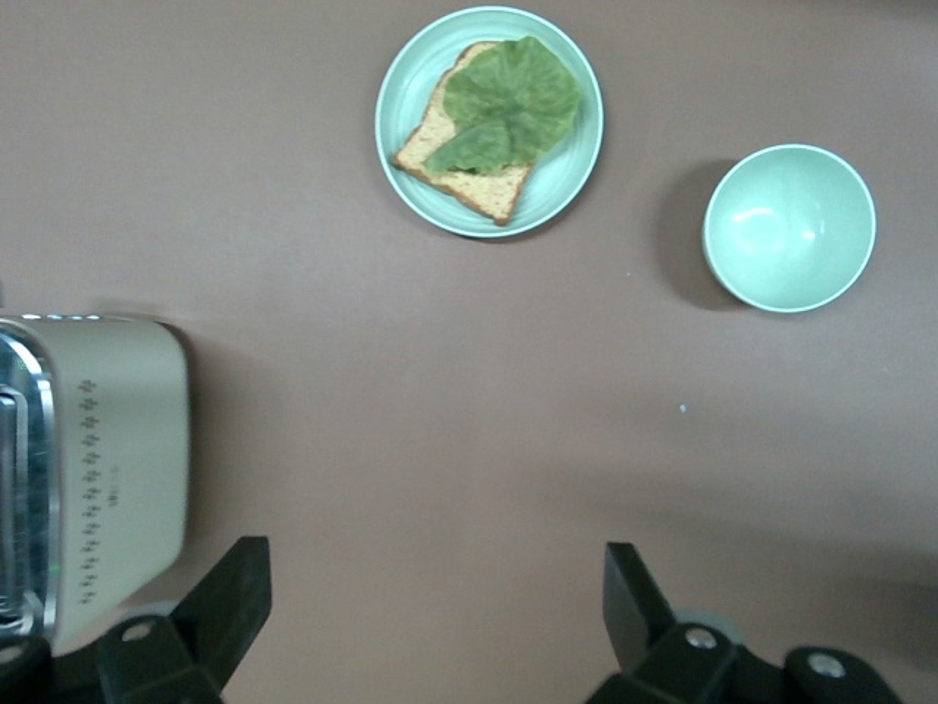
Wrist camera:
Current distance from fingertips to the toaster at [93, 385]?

Roughly 14.5 inches

